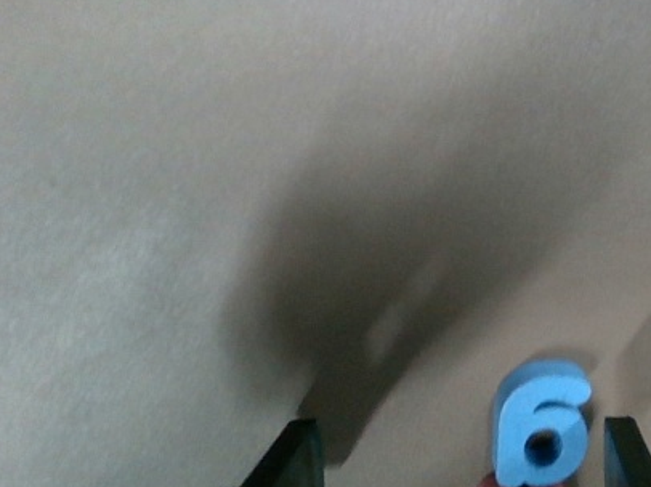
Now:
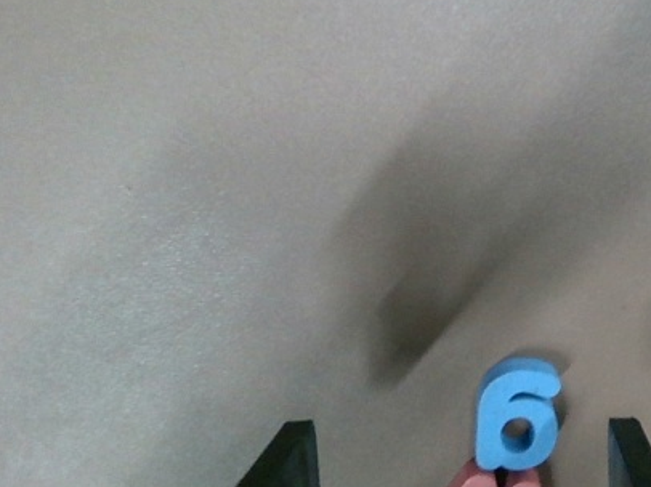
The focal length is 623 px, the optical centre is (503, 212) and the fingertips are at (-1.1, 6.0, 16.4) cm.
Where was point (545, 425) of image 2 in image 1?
[574, 435]
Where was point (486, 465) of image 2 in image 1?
[508, 482]
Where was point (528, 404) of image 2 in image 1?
[554, 413]
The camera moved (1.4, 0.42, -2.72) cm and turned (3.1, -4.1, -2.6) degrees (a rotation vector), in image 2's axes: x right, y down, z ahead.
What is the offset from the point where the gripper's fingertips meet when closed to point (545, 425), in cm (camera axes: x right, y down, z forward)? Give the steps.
Match in image 1: (574, 435)
Lens distortion: small
With the camera's turn undone = (574, 435) rotated by (-3.1, 4.1, 2.6) degrees = (610, 481)
Shift in x = 610 - 545 = 65 px
Pixels from centre = 610 - 503 = 107 px
Depth = (focal length * move right - pixels from centre * move ahead) / shift = (623 * 1.4 - 107 * (-2.72)) / 65 = (872.2 - (-291.04)) / 65 = 1163.24 / 65 = 17.9 cm
Right of the camera = (x - centre x) * depth / focal length = (545 - 503) * 17.9 / 623 = 1.2 cm
Down from the camera = (y - centre y) * depth / focal length = (425 - 212) * 17.9 / 623 = 6.1 cm
From the fingertips = (right, down, depth) - fingertips = (1.2, 6.1, 17.9) - (-1.1, 6.0, 16.4) = (2.3, 0.1, 1.5) cm
Between the fingers? maybe
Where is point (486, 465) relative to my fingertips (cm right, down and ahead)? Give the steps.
Match in image 1: (508, 482)
Lens distortion: small
With the camera's turn undone = (508, 482) rotated by (-3.1, 4.1, 2.6) degrees = (540, 525)
Shift in y = 525 - 465 = 60 px
Pixels from centre = 525 - 212 = 313 px
Depth = (focal length * move down - pixels from centre * move ahead) / shift = (623 * 0.42 - 313 * (-2.72)) / 60 = (261.66 - (-851.36)) / 60 = 1113.02 / 60 = 18.6 cm
Right of the camera = (x - centre x) * depth / focal length = (486 - 503) * 18.6 / 623 = -0.5 cm
Down from the camera = (y - centre y) * depth / focal length = (465 - 212) * 18.6 / 623 = 7.6 cm
From the fingertips = (right, down, depth) - fingertips = (-0.5, 7.6, 18.6) - (-1.1, 6.0, 16.4) = (0.6, 1.6, 2.2) cm
Between the fingers? no
